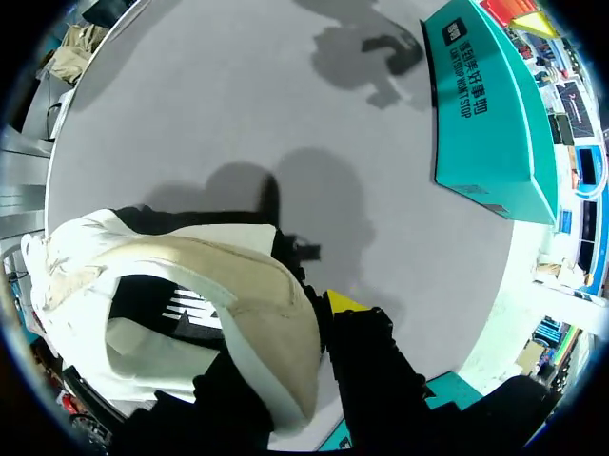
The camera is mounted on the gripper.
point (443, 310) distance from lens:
25 centimetres.
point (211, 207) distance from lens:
18 centimetres.
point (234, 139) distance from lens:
18 centimetres.
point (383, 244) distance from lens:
22 centimetres.
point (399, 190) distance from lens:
21 centimetres.
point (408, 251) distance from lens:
22 centimetres.
